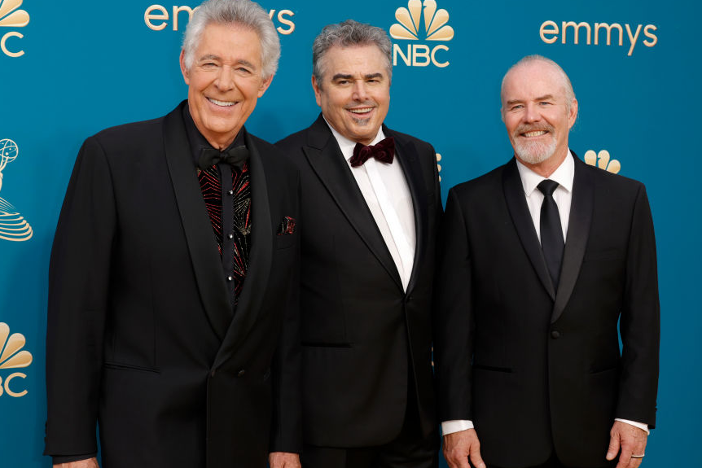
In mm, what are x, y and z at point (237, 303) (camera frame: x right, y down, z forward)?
(-257, 158, 1704)

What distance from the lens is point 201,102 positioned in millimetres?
1776

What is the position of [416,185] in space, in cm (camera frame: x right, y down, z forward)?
(19, -14, 220)

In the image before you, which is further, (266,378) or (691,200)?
(691,200)

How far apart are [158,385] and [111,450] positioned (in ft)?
0.61

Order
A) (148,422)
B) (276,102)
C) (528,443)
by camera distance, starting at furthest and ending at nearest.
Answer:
(276,102)
(528,443)
(148,422)

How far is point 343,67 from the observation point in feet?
7.08

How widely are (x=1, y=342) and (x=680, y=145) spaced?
101 inches

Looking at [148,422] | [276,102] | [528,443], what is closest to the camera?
[148,422]

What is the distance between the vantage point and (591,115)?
2888 millimetres

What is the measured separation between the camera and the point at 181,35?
2.47 metres

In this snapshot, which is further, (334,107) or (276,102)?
(276,102)

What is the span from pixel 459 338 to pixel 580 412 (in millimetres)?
373

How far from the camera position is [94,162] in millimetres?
1654

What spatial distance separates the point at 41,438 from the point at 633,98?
244cm

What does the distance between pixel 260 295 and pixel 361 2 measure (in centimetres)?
135

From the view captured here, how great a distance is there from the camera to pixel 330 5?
261 cm

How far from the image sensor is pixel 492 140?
281 centimetres

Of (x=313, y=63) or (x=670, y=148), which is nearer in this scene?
(x=313, y=63)

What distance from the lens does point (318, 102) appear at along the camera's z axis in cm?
227

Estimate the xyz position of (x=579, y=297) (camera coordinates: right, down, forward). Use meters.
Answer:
(0.61, 0.17, 2.02)

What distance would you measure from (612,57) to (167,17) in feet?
5.43

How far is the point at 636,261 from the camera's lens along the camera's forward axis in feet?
6.78
